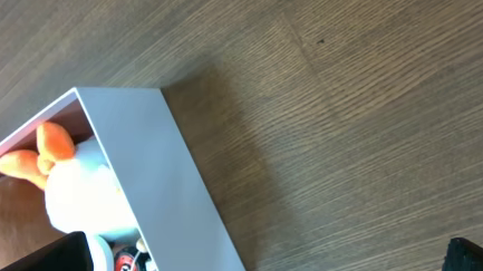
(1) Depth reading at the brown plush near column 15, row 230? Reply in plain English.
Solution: I'd say 28.8 cm.
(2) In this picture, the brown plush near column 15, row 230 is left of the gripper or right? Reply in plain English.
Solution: It's left for the brown plush near column 15, row 230.
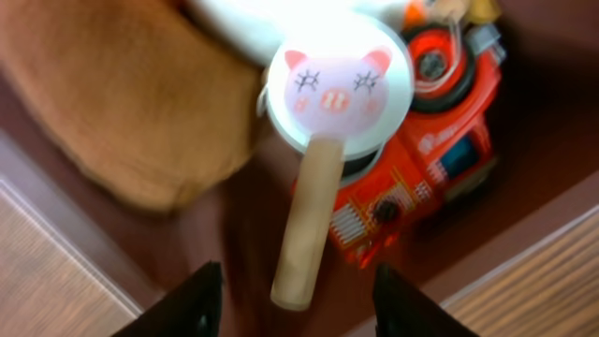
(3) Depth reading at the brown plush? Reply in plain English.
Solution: I'd say 9.8 cm.
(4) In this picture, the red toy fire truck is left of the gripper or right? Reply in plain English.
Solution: It's right for the red toy fire truck.
